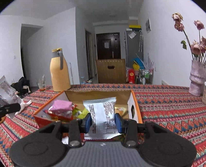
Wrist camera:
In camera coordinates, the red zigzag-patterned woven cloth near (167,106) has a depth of 0.4 meters.
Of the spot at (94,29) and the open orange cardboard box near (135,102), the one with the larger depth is the spot at (94,29).
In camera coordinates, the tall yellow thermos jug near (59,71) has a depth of 0.6 meters.
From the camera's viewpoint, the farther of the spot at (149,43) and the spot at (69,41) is the spot at (69,41).
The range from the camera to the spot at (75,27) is 2.3 meters.
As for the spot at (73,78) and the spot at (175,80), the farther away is the spot at (73,78).
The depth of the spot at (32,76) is 3.2 meters.
